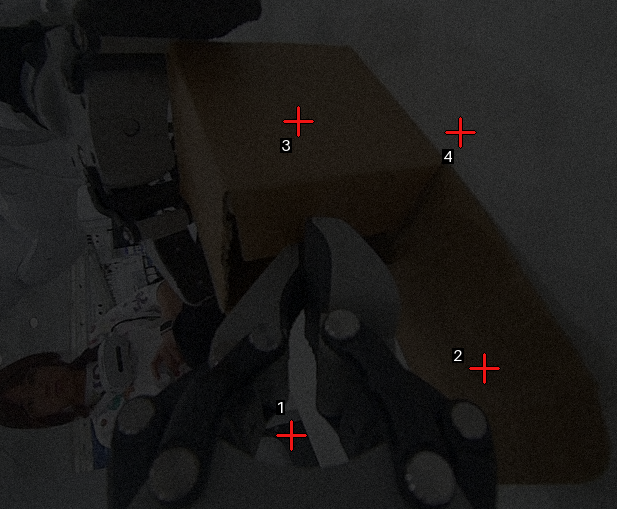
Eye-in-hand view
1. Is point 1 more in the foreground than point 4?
No.
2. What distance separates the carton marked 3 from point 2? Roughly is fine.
11 cm.
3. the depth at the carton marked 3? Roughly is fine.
12 cm.
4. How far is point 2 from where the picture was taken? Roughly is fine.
12 cm.
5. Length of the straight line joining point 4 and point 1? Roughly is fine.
61 cm.
